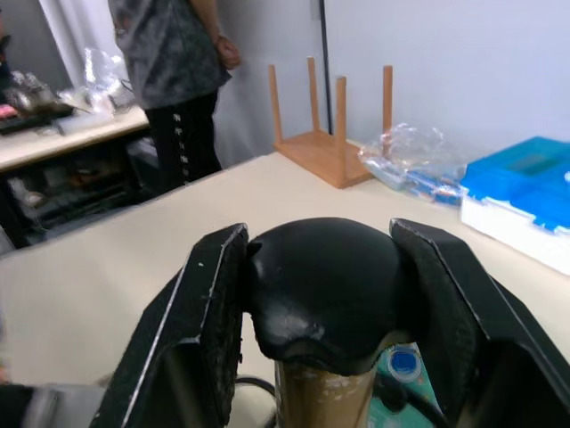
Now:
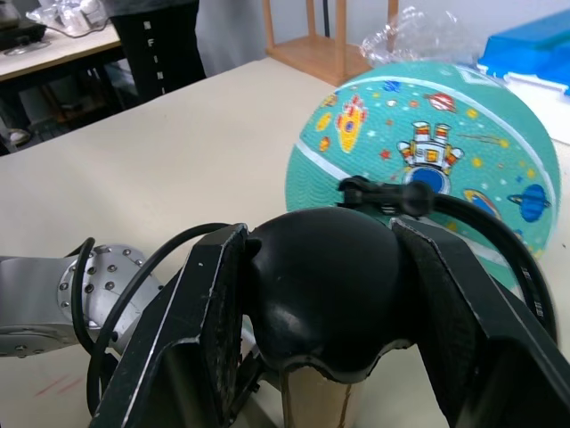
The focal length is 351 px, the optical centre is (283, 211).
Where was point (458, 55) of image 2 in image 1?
[444, 168]
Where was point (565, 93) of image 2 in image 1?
[533, 221]
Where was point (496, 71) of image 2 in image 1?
[476, 194]
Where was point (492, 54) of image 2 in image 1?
[473, 177]
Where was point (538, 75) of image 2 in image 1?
[511, 202]
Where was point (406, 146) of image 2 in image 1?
hidden
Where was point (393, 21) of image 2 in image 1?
[387, 133]
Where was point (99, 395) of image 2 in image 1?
out of view
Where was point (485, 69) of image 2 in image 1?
[467, 190]
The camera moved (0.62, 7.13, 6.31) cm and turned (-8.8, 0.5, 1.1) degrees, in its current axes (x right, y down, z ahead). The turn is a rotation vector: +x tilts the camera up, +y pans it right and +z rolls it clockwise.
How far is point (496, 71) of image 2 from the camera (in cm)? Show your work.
In image 1: (476, 194)
Lens distortion: small
Without the rotation = (476, 194) rotated by (8.8, -0.5, -1.1) degrees = (475, 136)
Shift in y = 136 - 71 = 65 px
Pixels from centre = 136 - 211 = -75 px
Depth = (focal length * move down - pixels from centre * move ahead) / shift = (351 * 7.13 - (-75) * 6.31) / 65 = (2502.63 - (-473.25)) / 65 = 2975.88 / 65 = 45.8 cm
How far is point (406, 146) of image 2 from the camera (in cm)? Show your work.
In image 1: hidden, so can't triangulate
Depth by eye ≈ 18.4 cm
